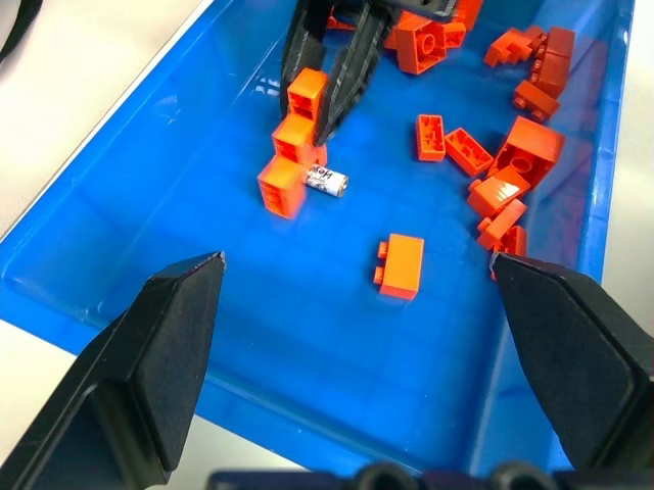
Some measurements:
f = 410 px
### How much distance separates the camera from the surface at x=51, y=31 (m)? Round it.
0.29

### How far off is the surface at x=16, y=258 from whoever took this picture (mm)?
160

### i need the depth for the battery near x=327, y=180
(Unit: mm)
231

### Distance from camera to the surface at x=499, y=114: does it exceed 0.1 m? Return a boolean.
true

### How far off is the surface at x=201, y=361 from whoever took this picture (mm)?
85

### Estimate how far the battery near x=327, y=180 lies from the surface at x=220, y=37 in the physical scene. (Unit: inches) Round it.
4

